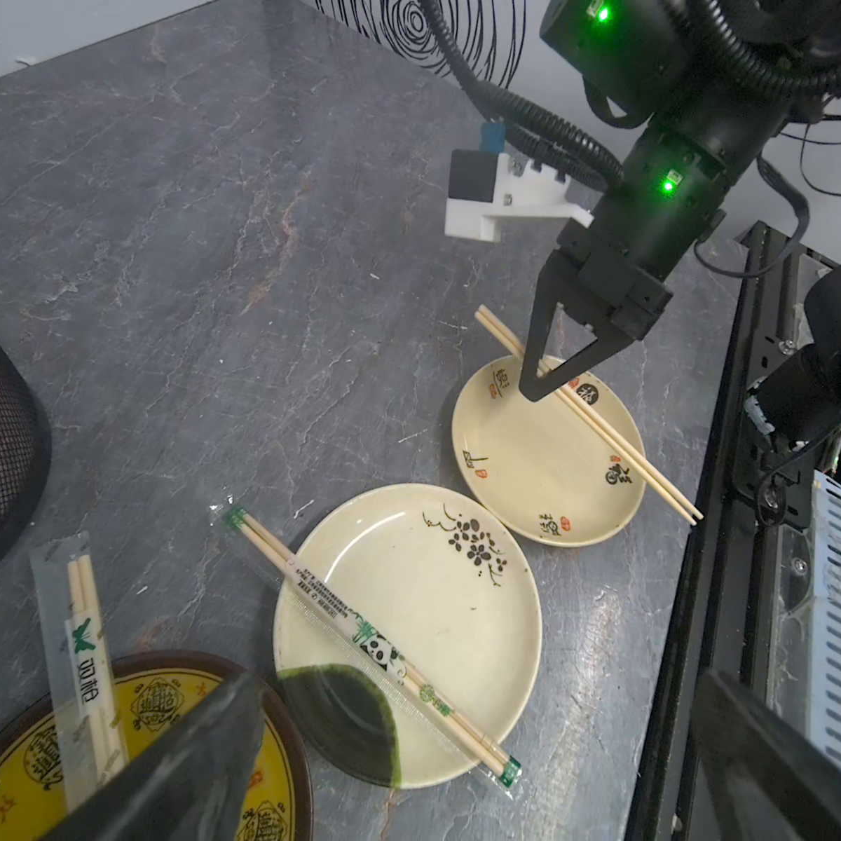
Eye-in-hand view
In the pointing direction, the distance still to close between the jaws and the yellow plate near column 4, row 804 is 4.9 centimeters.
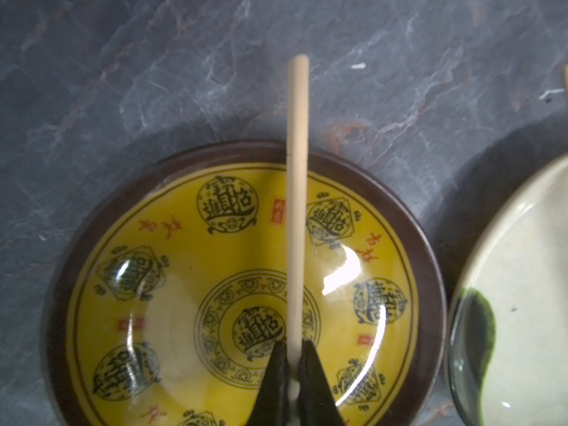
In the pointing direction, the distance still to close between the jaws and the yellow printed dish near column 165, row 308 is 0.7 centimeters.
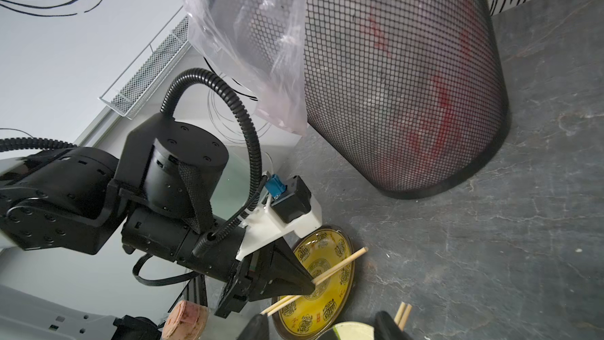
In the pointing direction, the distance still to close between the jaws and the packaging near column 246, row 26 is 12.6 centimeters.
